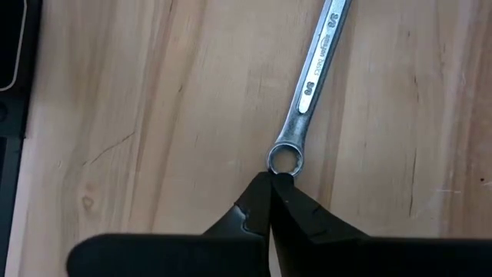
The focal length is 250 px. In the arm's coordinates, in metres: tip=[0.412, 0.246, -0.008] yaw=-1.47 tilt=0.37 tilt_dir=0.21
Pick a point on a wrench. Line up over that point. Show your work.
Wrench: pixel (308, 88)
Where the gripper would land: (271, 181)
Gap right in the picture ≈ 0.015 m
Gap up in the picture ≈ 0.039 m
Picture right, in the arm's axes = (cos(yaw), sin(yaw)) = (cos(-1.47), sin(-1.47)) = (0.101, -0.995)
Picture up, in the arm's axes = (-sin(yaw), cos(yaw)) = (0.995, 0.101)
Move = gap right × picture right + gap up × picture up = 0.015 × (0.101, -0.995) + 0.039 × (0.995, 0.101) = (0.040, -0.011) m
Target = tip + move = (0.412, 0.246) + (0.040, -0.011) = (0.452, 0.235) m
Length of the move = √(0.040² + (-0.011)²) = 0.041 m
Already lined up (within 0.02 m)? 0.041 ≥ 0.02, so no
